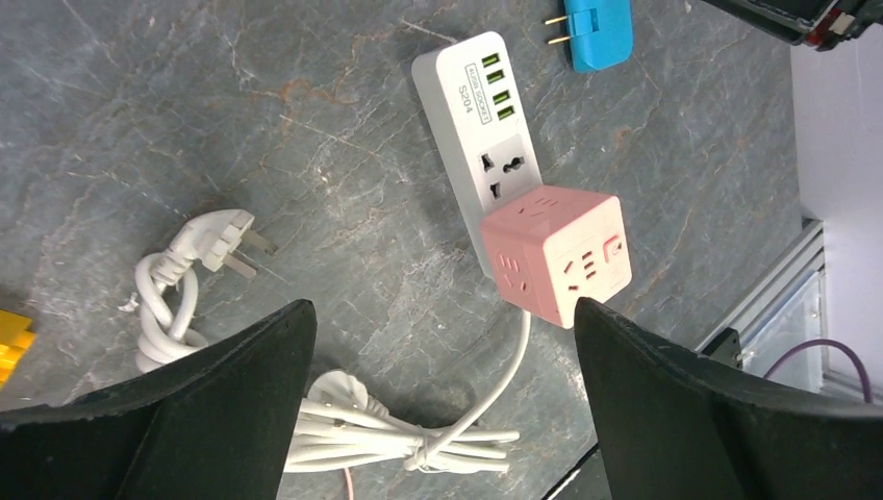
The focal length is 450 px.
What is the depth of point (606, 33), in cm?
30.9
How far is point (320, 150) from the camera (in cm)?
25.2
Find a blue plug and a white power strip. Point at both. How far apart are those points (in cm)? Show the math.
Blue plug: at (593, 47), depth ≈ 30.4 cm
White power strip: at (464, 78), depth ≈ 25.2 cm
Offset in the image plane ≈ 9.8 cm
Depth offset = 30.4 - 25.2 = 5.2 cm
Straight-line distance = √(offset in the image plane² + depth offset²) = √(9.8² + 5.2²) = 11.1 cm
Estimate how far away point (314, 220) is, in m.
0.259
